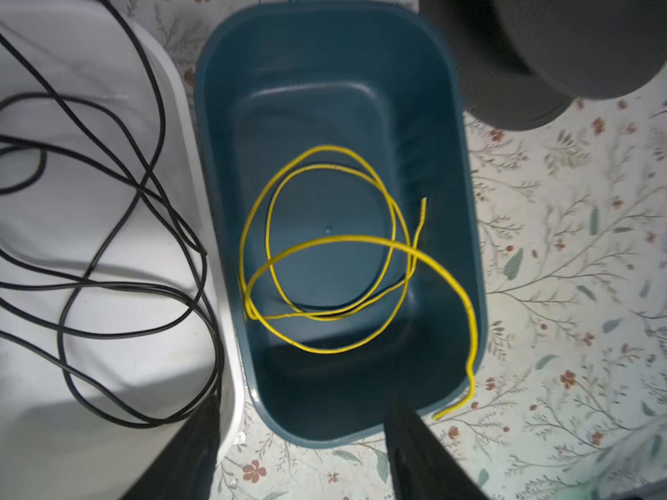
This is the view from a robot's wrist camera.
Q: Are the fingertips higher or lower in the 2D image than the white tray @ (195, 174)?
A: lower
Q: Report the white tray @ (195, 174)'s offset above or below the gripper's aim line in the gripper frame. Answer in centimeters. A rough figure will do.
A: up 5
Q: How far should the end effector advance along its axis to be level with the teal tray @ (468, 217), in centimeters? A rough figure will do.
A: 12
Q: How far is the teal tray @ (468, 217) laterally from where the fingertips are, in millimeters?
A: right 119
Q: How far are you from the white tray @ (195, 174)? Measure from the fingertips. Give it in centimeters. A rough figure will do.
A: 12
